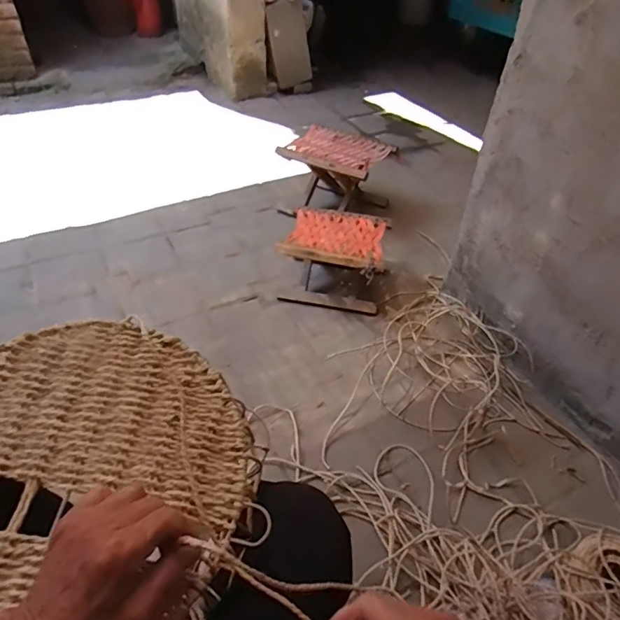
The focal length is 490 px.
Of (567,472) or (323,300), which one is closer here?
(567,472)

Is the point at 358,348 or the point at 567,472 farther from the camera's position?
the point at 358,348

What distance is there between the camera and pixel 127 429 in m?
0.424

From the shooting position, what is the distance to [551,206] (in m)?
0.998

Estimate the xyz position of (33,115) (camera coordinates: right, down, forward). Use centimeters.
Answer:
(-133.0, -93.6, 234.6)

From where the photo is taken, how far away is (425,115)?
2.516 m

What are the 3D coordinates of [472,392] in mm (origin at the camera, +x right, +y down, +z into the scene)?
(344, 175, 1028)

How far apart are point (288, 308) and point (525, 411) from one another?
2.167ft

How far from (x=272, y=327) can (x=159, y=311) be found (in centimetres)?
31.6

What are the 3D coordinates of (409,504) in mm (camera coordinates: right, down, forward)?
(197, 385, 962)

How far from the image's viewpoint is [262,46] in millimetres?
2443

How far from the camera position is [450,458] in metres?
1.029

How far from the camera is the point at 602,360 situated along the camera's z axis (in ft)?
3.301

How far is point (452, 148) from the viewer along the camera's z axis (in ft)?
7.400

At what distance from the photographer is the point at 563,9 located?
0.862 m

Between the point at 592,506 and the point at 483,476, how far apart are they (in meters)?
0.226

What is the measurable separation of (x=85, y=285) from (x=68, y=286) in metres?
0.046

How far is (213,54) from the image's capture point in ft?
8.312

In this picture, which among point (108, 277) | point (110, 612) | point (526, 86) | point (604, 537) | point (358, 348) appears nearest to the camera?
point (110, 612)

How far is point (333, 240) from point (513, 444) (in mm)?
663

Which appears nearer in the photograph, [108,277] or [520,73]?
[520,73]

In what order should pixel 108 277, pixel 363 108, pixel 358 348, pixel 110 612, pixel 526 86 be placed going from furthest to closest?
1. pixel 363 108
2. pixel 108 277
3. pixel 358 348
4. pixel 526 86
5. pixel 110 612

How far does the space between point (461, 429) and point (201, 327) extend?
70.2 centimetres
